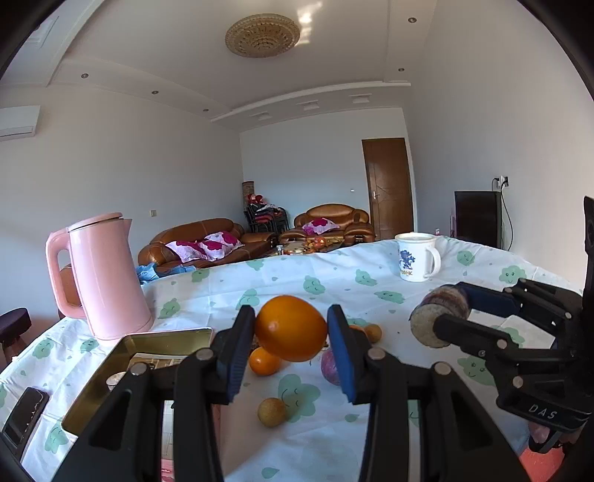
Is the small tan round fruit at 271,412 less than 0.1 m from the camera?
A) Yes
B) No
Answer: B
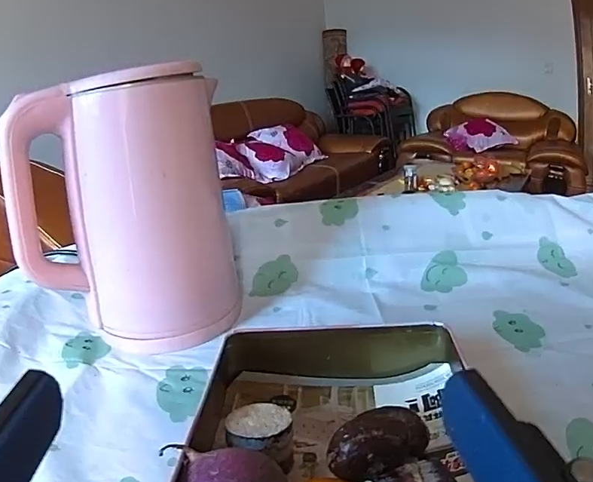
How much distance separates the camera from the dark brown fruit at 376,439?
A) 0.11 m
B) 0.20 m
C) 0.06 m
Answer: B
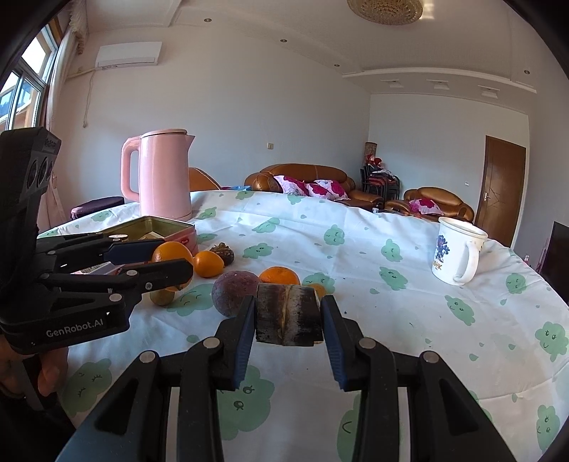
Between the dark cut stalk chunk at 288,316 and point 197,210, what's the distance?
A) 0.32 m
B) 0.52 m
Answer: B
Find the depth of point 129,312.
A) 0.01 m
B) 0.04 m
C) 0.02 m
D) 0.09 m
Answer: D
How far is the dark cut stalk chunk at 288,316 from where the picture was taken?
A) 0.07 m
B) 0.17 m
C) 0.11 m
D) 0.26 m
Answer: C
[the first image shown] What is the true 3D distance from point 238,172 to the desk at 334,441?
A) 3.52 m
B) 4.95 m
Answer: B
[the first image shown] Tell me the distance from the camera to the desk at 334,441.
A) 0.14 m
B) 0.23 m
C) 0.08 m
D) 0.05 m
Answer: A
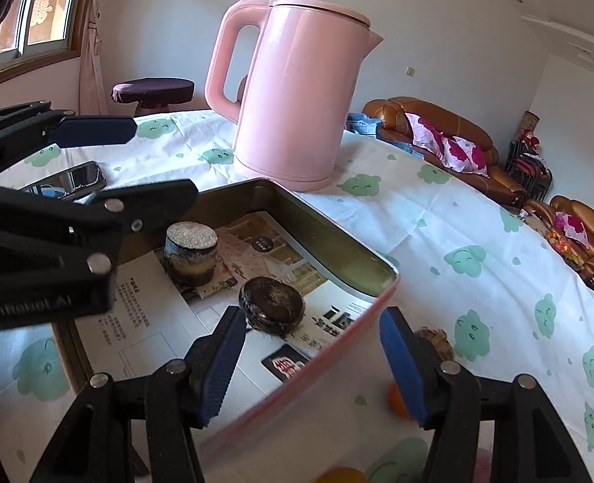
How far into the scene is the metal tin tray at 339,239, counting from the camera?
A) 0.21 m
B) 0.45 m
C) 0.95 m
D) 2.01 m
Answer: A
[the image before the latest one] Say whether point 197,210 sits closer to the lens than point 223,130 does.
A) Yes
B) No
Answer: A
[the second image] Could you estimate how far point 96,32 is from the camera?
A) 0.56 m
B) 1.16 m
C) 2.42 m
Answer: C
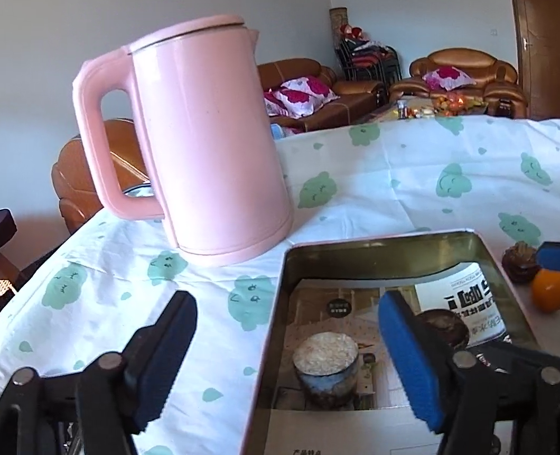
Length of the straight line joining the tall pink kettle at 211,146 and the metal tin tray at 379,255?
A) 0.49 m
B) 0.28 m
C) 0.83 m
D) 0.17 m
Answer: D
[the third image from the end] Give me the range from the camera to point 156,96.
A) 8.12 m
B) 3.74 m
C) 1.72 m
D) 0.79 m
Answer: C
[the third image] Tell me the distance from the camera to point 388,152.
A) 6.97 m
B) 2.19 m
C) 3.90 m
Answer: C
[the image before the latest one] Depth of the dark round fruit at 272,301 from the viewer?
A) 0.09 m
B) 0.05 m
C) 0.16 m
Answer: C
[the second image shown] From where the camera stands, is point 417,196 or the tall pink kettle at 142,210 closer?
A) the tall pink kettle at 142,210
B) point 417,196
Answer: A
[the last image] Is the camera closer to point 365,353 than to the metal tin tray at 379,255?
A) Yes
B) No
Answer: A
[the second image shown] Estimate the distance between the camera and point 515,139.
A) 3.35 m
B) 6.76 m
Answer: A
